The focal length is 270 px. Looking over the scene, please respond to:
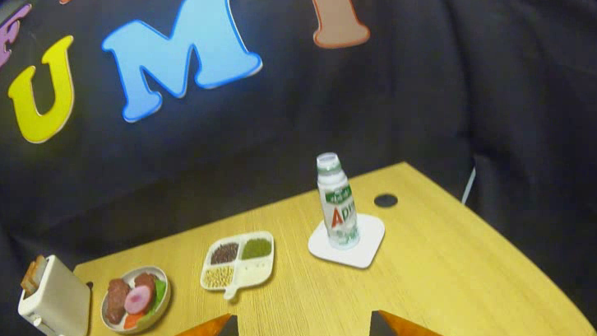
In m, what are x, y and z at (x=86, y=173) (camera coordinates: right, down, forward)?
(-0.585, -0.017, 0.582)

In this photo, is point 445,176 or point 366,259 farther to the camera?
point 445,176

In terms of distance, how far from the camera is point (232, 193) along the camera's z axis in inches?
27.83

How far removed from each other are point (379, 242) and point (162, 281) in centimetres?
46.5

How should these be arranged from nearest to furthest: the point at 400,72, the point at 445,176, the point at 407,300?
the point at 407,300 < the point at 400,72 < the point at 445,176

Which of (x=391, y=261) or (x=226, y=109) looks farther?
(x=226, y=109)

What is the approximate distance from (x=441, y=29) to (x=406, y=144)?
0.412m

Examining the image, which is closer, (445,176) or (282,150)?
(282,150)

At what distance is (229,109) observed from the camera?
615 mm

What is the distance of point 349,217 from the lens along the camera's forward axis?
1.530 feet

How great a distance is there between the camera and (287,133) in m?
0.672

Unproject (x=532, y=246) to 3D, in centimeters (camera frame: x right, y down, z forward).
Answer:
(64.5, 20.7, 50.2)

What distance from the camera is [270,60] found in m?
0.588

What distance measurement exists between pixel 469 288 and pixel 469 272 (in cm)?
4.0

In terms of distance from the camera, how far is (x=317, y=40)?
1.922ft

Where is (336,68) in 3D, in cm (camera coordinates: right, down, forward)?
(9.1, -28.6, 62.6)

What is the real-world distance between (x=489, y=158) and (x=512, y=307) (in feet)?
1.695

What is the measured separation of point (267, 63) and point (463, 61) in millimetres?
518

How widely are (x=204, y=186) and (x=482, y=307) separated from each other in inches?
26.93

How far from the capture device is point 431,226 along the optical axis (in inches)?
19.75

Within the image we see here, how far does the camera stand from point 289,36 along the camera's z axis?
0.571m

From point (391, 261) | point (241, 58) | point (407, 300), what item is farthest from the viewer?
point (241, 58)

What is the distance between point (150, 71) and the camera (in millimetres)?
530
